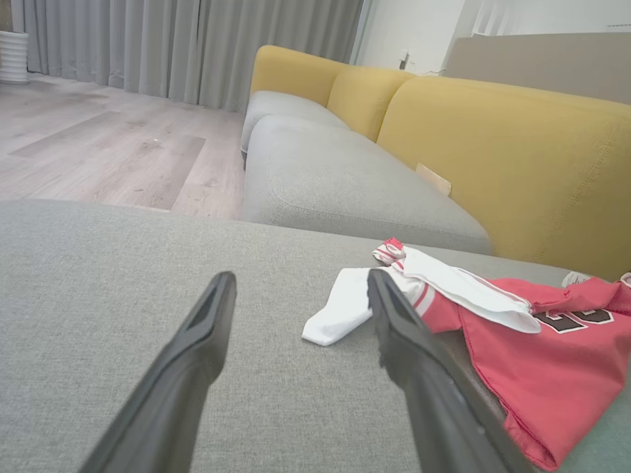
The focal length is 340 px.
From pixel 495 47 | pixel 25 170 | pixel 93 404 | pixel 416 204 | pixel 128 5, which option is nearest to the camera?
pixel 93 404

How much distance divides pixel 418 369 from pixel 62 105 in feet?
9.595

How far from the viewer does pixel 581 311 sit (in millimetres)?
355

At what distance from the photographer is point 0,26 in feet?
7.686

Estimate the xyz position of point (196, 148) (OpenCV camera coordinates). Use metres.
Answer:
(-0.728, -0.540, 2.055)

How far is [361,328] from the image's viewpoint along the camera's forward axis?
0.301 m

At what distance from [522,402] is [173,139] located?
2.248 meters

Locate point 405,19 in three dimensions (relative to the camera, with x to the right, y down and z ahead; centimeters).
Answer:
(61.4, -149.1, 238.8)

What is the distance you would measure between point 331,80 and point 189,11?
5.214 feet

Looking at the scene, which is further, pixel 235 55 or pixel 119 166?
pixel 235 55

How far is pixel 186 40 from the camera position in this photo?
3208 millimetres

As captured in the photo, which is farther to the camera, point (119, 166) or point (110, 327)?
point (119, 166)

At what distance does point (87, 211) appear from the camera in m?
0.402

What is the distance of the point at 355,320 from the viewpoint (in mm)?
279

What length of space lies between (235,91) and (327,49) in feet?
3.345

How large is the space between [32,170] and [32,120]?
0.811 metres

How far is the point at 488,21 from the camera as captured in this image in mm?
1751

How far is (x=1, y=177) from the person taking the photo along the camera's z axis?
3.783 ft

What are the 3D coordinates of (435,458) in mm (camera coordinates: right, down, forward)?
(22, 41, 60)

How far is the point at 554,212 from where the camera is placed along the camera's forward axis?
0.746m

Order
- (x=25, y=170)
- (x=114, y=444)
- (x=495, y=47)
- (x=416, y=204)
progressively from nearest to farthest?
(x=114, y=444) < (x=416, y=204) < (x=25, y=170) < (x=495, y=47)

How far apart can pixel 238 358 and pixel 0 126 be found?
2.138m

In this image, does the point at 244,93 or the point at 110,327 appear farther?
the point at 244,93
